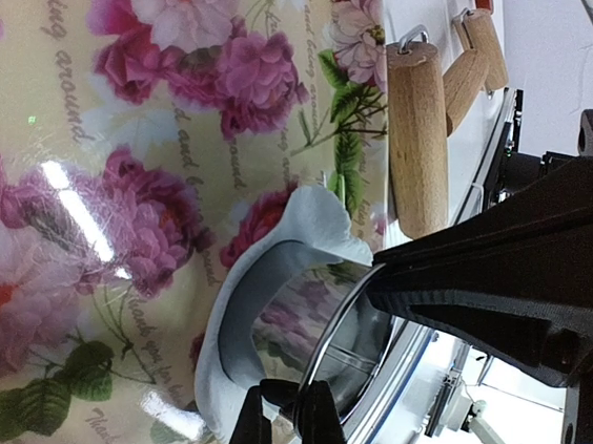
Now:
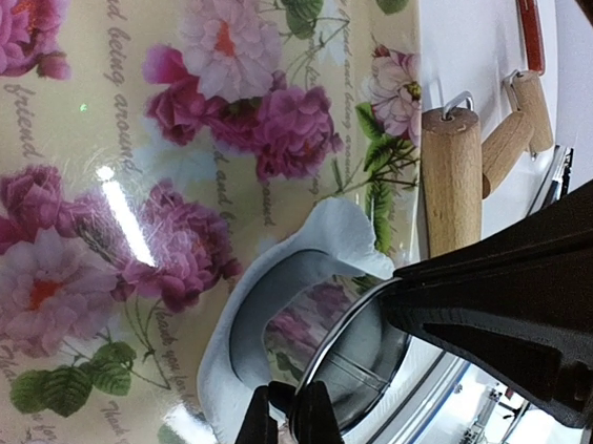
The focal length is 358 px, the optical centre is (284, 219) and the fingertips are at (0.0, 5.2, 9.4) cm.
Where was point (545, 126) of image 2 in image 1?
[499, 63]
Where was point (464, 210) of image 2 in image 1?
[430, 148]
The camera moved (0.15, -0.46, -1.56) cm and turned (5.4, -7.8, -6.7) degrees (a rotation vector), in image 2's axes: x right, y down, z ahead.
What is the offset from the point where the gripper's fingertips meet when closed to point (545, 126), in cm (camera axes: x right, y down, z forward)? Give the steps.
Match in image 1: (499, 63)
Lens distortion: too large to triangulate
Depth: about 21.5 cm
Right of the camera: about 19.6 cm
Down from the camera: about -7.0 cm
From the fingertips = (right, down, depth) - fingertips = (19.6, -7.0, 21.5) - (0.0, 5.2, 9.4) = (19.6, -12.2, 12.1) cm
Would closing now pinch that exact spot? no
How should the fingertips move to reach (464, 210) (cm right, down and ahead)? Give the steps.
Match in image 1: (430, 148)
Lens distortion: too large to triangulate
Depth: about 15.6 cm
Right of the camera: about 8.5 cm
Down from the camera: about -0.4 cm
From the fingertips = (right, down, depth) - fingertips = (8.5, -0.4, 15.6) - (0.0, 5.2, 9.4) = (8.5, -5.6, 6.2) cm
Would closing now pinch that exact spot? no
